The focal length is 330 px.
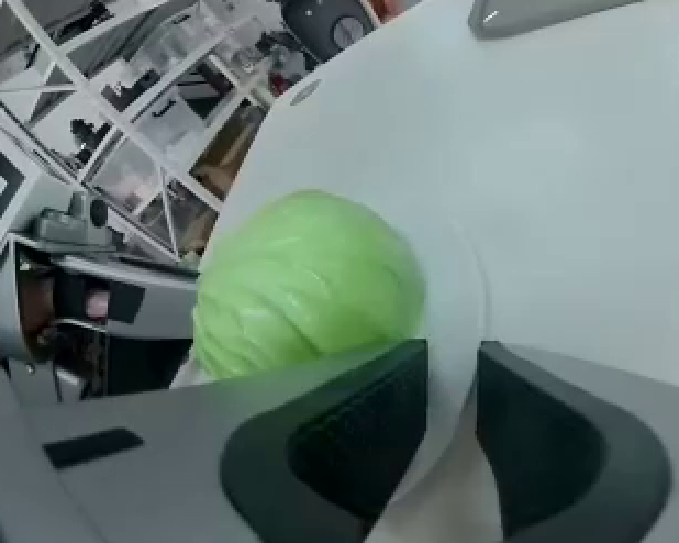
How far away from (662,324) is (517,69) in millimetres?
193

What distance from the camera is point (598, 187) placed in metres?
0.109

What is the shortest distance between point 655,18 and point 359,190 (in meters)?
0.244

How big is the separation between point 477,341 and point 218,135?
7.678ft

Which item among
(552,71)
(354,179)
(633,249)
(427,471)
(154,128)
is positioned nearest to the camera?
(633,249)

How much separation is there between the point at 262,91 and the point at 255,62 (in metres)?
0.594

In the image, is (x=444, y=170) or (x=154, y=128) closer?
(x=444, y=170)

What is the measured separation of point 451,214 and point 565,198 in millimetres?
60

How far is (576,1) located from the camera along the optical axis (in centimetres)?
15.4

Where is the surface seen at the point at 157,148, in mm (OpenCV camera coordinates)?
(-906, -530, 1554)

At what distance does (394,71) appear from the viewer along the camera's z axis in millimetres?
309

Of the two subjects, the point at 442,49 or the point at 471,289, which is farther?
the point at 442,49

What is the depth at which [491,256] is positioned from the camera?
5.37 inches

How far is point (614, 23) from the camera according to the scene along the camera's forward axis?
0.128 meters

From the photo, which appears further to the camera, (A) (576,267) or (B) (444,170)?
(B) (444,170)

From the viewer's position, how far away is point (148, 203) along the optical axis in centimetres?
189.9

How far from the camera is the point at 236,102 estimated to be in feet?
6.913

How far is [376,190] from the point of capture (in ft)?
0.727

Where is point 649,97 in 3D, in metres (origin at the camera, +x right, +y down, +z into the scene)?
(0.148, -0.080, 0.100)

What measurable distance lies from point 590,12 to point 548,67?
0.073 m

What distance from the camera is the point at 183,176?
5.390ft

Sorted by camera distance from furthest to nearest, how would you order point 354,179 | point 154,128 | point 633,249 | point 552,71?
1. point 154,128
2. point 354,179
3. point 552,71
4. point 633,249

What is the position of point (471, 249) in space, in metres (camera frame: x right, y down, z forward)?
(0.059, -0.008, 0.146)
